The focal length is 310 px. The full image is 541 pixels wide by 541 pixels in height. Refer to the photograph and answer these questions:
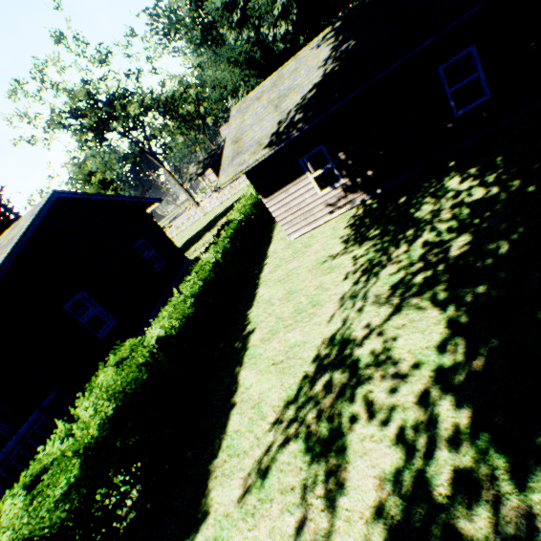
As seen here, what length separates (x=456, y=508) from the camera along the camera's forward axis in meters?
3.17

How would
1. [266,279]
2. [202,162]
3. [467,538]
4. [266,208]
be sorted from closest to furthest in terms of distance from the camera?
1. [467,538]
2. [266,279]
3. [266,208]
4. [202,162]

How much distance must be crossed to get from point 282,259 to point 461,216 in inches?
255

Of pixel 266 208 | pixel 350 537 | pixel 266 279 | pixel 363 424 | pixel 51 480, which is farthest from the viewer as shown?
pixel 266 208

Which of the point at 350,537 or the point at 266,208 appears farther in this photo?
the point at 266,208

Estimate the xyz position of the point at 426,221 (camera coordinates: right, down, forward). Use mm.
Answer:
(4170, -1305, 7976)

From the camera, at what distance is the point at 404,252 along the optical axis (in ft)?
24.5

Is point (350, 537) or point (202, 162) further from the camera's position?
point (202, 162)

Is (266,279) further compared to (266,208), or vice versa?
(266,208)

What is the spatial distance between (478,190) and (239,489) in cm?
855

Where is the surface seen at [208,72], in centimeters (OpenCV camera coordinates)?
(-948, -3088, 4879)

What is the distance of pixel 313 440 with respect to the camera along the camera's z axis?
4900mm

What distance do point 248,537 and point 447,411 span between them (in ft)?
10.9

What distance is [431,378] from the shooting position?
14.7 feet

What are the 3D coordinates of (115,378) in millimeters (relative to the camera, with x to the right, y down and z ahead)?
(-3163, 2207, 6372)

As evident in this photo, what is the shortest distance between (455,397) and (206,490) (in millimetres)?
4486

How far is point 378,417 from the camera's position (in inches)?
178

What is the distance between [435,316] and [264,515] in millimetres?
4218

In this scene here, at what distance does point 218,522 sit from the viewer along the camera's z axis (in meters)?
4.80

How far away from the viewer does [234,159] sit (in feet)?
38.2

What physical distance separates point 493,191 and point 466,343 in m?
4.67

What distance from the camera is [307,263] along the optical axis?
10443 mm

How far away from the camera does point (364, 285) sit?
7411mm
